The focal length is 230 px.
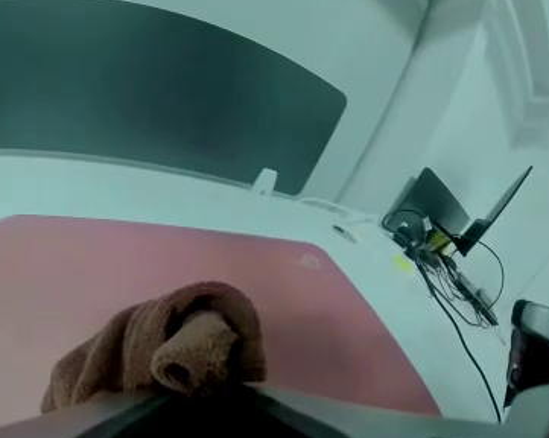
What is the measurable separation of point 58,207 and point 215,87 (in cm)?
29.2

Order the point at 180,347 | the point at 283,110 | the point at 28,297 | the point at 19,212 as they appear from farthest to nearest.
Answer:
1. the point at 283,110
2. the point at 19,212
3. the point at 28,297
4. the point at 180,347

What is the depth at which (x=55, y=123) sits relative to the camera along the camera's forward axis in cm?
24.9

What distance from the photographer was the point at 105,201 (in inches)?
9.34

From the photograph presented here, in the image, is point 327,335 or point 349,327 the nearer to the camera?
point 327,335

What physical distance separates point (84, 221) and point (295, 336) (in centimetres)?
24.7

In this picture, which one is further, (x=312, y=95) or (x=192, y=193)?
(x=312, y=95)

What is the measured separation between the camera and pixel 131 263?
0.17 m

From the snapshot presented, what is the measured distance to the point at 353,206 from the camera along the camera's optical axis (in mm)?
973

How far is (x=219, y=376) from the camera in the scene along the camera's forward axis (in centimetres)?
7.9

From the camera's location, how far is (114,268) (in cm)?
16.1

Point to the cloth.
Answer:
(175, 338)

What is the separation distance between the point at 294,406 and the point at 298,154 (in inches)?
18.68

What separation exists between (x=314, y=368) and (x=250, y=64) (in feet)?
1.39

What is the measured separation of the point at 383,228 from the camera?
2.103ft

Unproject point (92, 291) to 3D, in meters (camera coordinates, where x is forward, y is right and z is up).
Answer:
(0.130, -0.136, -0.050)

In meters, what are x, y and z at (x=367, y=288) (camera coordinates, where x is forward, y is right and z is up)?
(0.363, 0.152, -0.104)

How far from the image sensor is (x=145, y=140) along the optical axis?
0.34 m
